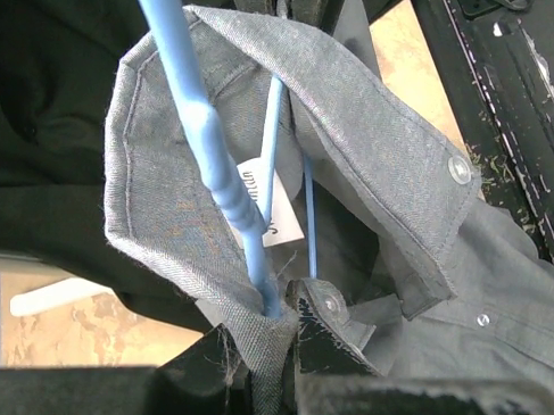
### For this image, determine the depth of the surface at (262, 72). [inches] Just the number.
5.5

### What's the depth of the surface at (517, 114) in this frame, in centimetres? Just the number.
46.5

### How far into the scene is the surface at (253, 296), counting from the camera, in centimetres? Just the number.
10.5

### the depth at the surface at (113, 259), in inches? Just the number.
19.8

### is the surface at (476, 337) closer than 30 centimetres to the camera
No

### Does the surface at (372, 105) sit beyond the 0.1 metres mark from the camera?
Yes

